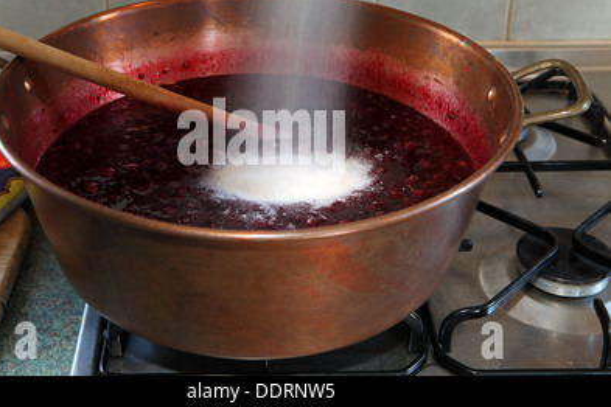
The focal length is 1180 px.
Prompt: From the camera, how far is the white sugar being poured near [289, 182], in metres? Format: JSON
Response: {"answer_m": 0.879}

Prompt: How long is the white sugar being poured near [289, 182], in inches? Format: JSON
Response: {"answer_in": 4.8}

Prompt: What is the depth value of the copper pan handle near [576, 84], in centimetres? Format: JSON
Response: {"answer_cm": 87.8}

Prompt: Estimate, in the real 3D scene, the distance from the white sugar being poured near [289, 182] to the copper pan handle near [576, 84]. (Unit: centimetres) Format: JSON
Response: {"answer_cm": 22.5}

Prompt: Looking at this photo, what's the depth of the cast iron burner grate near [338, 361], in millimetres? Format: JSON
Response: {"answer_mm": 836}

